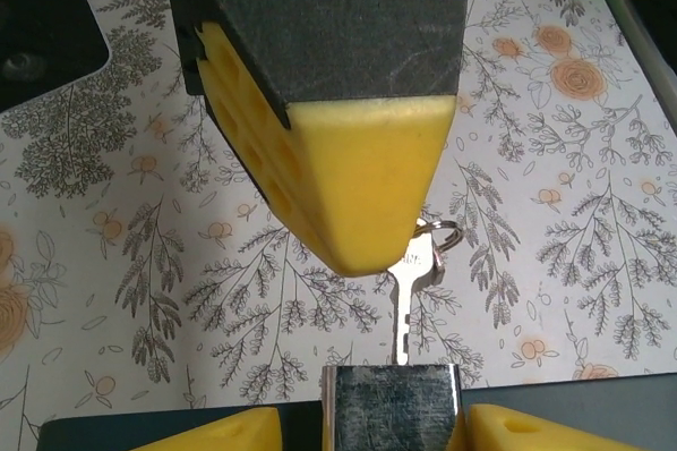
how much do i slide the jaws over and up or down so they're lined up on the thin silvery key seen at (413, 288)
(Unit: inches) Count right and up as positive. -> 0.4, 0.8
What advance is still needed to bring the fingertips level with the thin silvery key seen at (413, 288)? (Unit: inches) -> 1.0
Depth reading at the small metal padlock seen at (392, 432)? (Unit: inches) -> 3.3
